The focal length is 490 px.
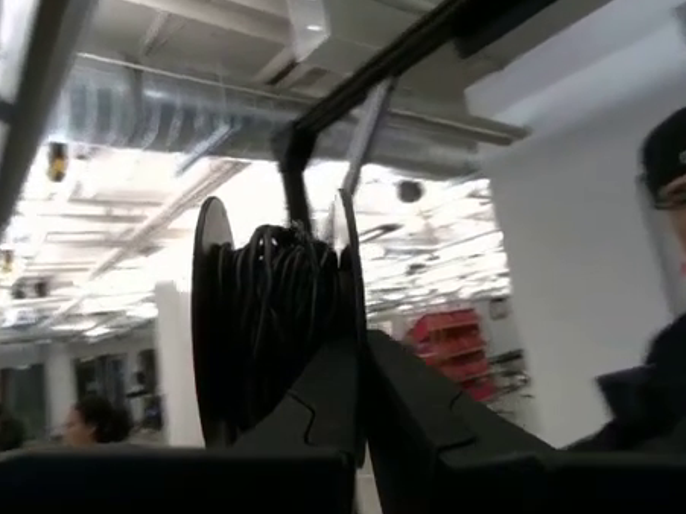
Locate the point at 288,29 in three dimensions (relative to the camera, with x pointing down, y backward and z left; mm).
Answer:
(-1153, -2496, 282)

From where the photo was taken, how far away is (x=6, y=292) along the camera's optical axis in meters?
4.347

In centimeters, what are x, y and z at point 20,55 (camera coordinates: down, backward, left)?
(-54.1, -125.7, 86.4)

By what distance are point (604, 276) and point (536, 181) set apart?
77.5 cm

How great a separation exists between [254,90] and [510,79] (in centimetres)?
185.5

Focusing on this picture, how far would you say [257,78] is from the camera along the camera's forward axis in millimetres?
3021

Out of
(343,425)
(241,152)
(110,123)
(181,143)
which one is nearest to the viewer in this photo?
(343,425)

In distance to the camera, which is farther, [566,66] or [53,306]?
[53,306]

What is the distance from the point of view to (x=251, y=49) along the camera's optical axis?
2766mm

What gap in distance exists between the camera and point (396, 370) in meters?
0.082

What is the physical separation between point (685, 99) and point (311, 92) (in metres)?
2.161

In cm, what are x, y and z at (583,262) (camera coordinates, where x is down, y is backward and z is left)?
(3.7, -332.2, -156.0)

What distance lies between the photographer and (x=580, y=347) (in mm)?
3343

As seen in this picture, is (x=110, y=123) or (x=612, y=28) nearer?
(x=110, y=123)

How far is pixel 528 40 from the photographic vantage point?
3.382 m

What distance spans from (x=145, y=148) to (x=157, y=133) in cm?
15.1

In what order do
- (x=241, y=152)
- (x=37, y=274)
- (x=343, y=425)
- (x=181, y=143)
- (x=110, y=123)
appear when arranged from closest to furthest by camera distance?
(x=343, y=425)
(x=110, y=123)
(x=181, y=143)
(x=241, y=152)
(x=37, y=274)

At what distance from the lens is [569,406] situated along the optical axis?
3391 millimetres

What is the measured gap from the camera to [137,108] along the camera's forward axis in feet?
8.032

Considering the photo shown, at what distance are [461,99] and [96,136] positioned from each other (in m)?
2.611

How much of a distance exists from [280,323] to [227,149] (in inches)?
120.00

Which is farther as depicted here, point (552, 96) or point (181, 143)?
point (552, 96)

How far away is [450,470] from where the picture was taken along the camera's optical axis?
54mm
